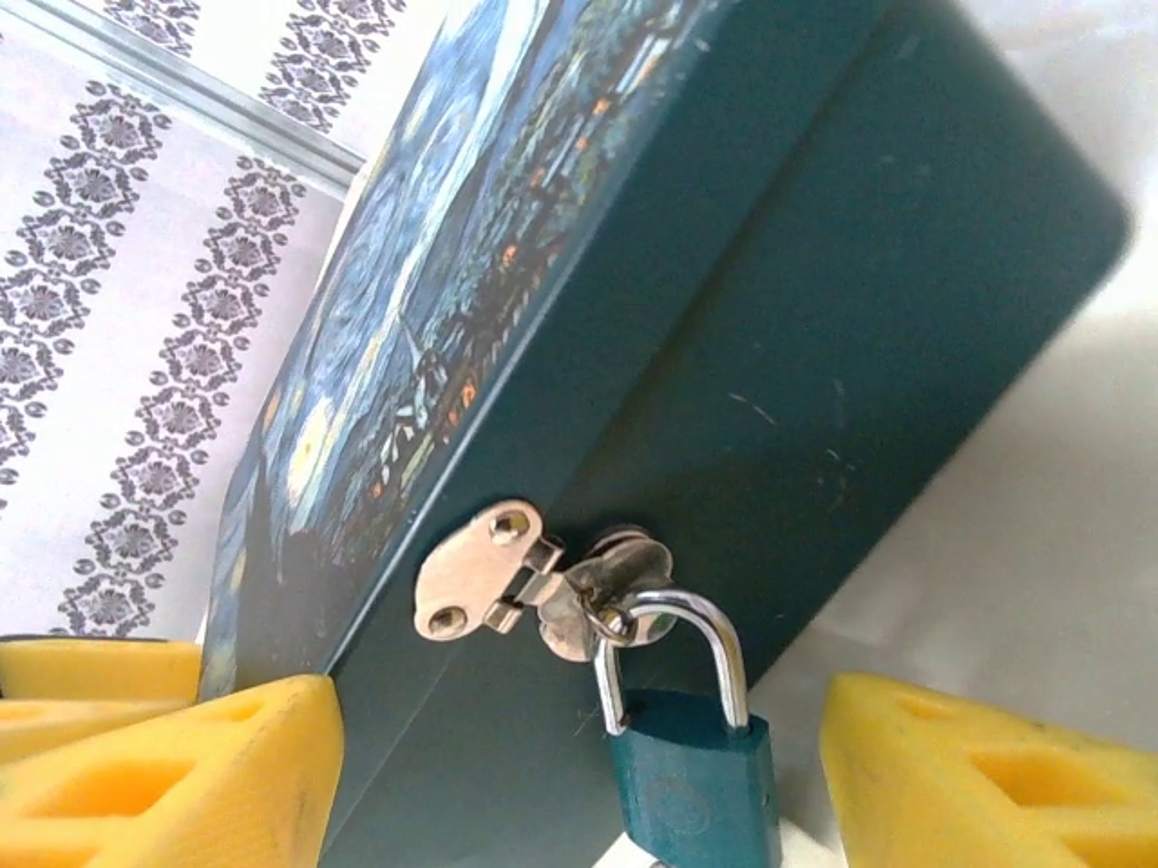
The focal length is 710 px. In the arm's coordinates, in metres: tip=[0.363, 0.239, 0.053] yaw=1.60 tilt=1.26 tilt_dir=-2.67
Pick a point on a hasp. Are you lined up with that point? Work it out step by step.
Hasp: pixel (474, 575)
Spot straight below the gripper: (675, 726)
Error right in the picture ≈ 0.002 m
Error up in the picture ≈ 0.013 m
Picture right, in the arm's axes = (cos(yaw), sin(yaw)) = (cos(1.60), sin(1.60)) = (-0.029, 1.000)
Picture up, in the arm's axes = (-sin(yaw), cos(yaw)) = (-1.000, -0.029)
Move = error right × picture right + error up × picture up = 0.002 × (-0.029, 1.000) + 0.013 × (-1.000, -0.029) = (-0.013, 0.002) m
New position = tip + move = (0.363, 0.239) + (-0.013, 0.002) = (0.350, 0.241) m
Length of the move = √((-0.013)² + 0.002²) = 0.013 m
Lined up (within 0.02 m)? 0.013 < 0.02, so yes
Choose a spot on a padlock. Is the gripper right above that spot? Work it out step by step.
Padlock: pixel (692, 796)
Spot straight below the gripper: (675, 726)
Error right in the picture ≈ -0.001 m
Error up in the picture ≈ -0.009 m
Picture right, in the arm's axes = (cos(yaw), sin(yaw)) = (cos(1.60), sin(1.60)) = (-0.029, 1.000)
Picture up, in the arm's axes = (-sin(yaw), cos(yaw)) = (-1.000, -0.029)
Move = error right × picture right + error up × picture up = -0.001 × (-0.029, 1.000) + (-0.009) × (-1.000, -0.029) = (0.009, -0.001) m
New position = tip + move = (0.363, 0.239) + (0.009, -0.001) = (0.372, 0.238) m
Length of the move = √(0.009² + (-0.001)²) = 0.009 m
Lined up (within 0.02 m)? 0.009 < 0.02, so yes
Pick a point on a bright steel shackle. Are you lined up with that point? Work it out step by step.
Bright steel shackle: pixel (722, 637)
Spot straight below the gripper: (675, 726)
Error right in the picture ≈ 0.014 m
Error up in the picture ≈ 0.009 m
Picture right, in the arm's axes = (cos(yaw), sin(yaw)) = (cos(1.60), sin(1.60)) = (-0.029, 1.000)
Picture up, in the arm's axes = (-sin(yaw), cos(yaw)) = (-1.000, -0.029)
Move = error right × picture right + error up × picture up = 0.014 × (-0.029, 1.000) + 0.009 × (-1.000, -0.029) = (-0.009, 0.014) m
New position = tip + move = (0.363, 0.239) + (-0.009, 0.014) = (0.354, 0.253) m
Length of the move = √((-0.009)² + 0.014²) = 0.017 m
Lined up (within 0.02 m)? 0.017 < 0.02, so yes
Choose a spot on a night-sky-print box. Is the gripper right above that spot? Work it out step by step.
Night-sky-print box: pixel (851, 308)
Spot straight below the gripper: (675, 726)
Error right in the picture ≈ 0.046 m
Error up in the picture ≈ 0.041 m
Picture right, in the arm's axes = (cos(yaw), sin(yaw)) = (cos(1.60), sin(1.60)) = (-0.029, 1.000)
Picture up, in the arm's axes = (-sin(yaw), cos(yaw)) = (-1.000, -0.029)
Move = error right × picture right + error up × picture up = 0.046 × (-0.029, 1.000) + 0.041 × (-1.000, -0.029) = (-0.042, 0.045) m
New position = tip + move = (0.363, 0.239) + (-0.042, 0.045) = (0.321, 0.284) m
Length of the move = √((-0.042)² + 0.045²) = 0.062 m
Lined up (within 0.02 m)? 0.062 ≥ 0.02, so no
